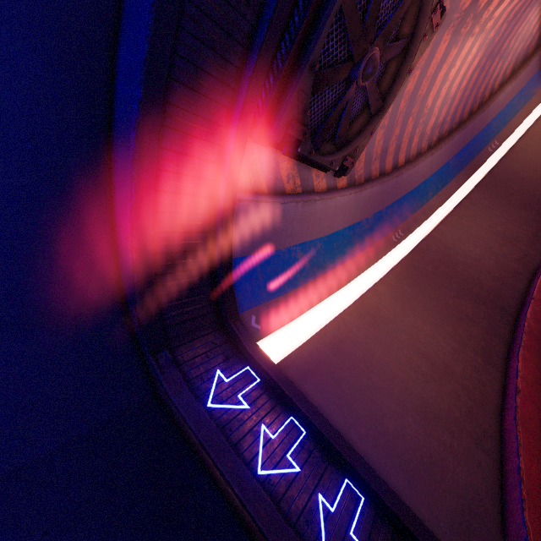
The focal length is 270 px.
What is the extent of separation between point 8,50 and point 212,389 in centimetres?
586

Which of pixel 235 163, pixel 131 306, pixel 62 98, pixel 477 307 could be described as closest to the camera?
pixel 62 98

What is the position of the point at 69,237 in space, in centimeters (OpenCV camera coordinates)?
(-323, -52, 436)

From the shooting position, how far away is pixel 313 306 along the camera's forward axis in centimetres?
992

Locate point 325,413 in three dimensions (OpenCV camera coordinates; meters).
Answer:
(1.38, 3.63, 6.86)

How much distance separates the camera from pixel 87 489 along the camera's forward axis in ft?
11.3

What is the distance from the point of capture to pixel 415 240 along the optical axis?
59.8ft

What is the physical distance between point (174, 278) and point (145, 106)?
311 centimetres

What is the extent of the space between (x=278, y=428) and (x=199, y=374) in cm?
189

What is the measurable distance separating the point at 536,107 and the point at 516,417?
31.1 meters

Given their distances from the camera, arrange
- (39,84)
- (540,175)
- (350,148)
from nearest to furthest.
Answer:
(39,84)
(350,148)
(540,175)

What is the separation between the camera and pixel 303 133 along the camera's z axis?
6996 mm

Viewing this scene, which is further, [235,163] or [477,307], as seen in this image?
[477,307]

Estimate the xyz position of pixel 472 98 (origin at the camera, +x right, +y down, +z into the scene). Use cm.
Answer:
(1531, -1307, 2055)

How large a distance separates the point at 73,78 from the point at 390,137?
1443cm

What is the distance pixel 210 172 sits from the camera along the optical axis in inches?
234

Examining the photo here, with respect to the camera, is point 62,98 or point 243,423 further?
point 243,423

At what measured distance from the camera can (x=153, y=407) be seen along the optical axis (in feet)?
15.2

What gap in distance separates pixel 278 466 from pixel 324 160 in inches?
321

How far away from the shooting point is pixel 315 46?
556 cm

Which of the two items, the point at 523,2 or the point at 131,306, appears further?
the point at 523,2

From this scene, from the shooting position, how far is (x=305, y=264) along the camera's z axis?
10.7 meters

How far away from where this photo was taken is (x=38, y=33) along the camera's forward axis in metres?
3.52
